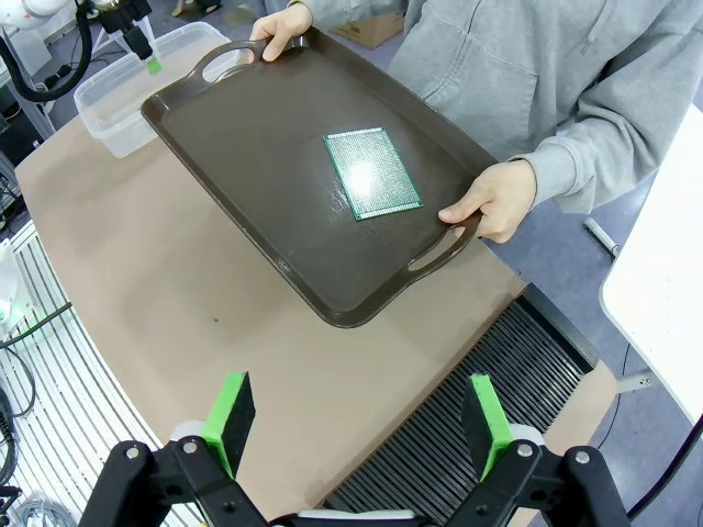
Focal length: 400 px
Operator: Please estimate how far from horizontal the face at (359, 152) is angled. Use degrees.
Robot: 3 deg.
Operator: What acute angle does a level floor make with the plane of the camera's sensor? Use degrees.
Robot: 24 deg.
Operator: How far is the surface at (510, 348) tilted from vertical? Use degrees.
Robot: 89 deg.
